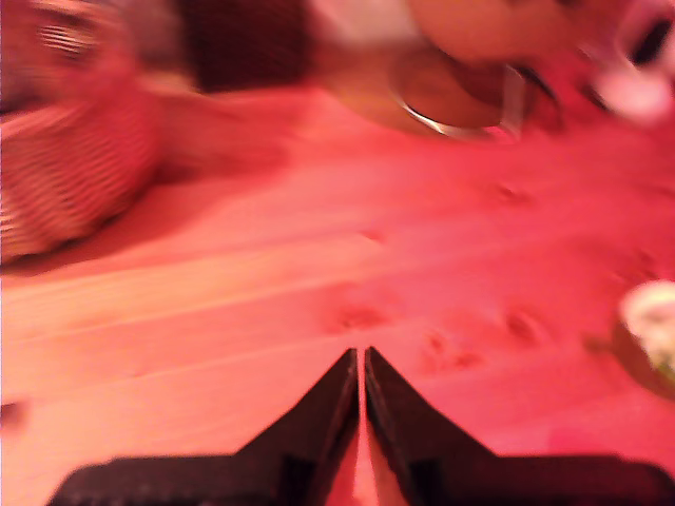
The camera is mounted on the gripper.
Q: Say whether the point at 509,319 is located less than 0.6 m from the camera that shot this.
A: Yep.
Q: What's the distance to the point at 416,405 from the camera position, in m? A rough figure will do.
A: 0.10
Q: the depth at the point at 103,362, in m? A rough figure will do.
A: 0.32
